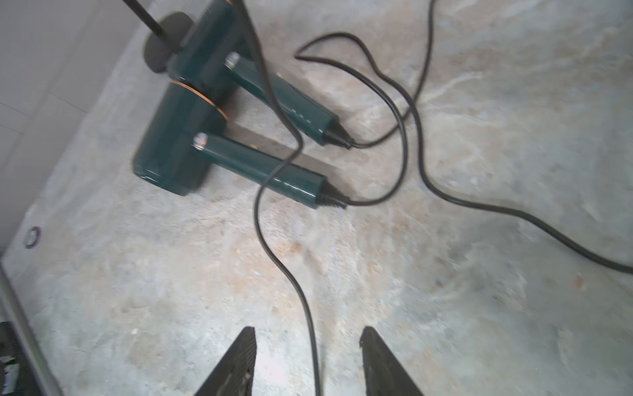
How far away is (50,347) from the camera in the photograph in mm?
341

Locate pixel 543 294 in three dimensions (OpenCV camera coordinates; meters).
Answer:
(0.174, 0.057, 0.162)

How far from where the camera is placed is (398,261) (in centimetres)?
20.1

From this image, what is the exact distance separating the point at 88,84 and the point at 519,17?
0.792 metres

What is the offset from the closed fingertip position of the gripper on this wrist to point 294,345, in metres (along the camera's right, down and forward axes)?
(-0.012, 0.071, 0.120)

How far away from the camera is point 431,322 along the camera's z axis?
182mm

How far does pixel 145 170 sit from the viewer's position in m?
0.255

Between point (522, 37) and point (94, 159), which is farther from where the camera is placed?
point (94, 159)

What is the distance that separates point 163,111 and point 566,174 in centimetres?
39.1

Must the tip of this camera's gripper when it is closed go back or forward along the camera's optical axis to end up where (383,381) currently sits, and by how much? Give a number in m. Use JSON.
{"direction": "back", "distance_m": 0.028}

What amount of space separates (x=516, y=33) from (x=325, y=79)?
0.623 feet

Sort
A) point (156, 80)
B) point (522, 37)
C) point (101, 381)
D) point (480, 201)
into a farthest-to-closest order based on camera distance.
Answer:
point (156, 80)
point (101, 381)
point (522, 37)
point (480, 201)

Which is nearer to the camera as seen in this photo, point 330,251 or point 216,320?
point 330,251

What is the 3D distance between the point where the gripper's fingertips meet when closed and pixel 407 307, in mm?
131

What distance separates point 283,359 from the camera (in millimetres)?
215

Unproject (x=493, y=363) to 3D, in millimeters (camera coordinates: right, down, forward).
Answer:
(138, 105, 163)

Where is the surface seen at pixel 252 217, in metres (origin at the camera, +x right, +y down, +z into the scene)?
(-0.066, 0.009, 0.268)

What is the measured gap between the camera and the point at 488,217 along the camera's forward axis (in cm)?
18.6

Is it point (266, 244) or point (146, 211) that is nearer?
point (266, 244)

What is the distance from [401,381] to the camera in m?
0.063

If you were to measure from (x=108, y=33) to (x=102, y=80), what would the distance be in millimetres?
100

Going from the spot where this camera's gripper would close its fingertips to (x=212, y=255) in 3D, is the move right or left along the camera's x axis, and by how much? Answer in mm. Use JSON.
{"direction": "left", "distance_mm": 117}

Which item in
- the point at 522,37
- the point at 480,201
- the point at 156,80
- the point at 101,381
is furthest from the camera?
the point at 156,80

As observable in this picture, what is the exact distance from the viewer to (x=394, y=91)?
24.3cm

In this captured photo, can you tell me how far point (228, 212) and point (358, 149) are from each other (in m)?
0.173

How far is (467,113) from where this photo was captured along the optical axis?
0.211 metres

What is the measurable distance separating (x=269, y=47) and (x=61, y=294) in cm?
49.8
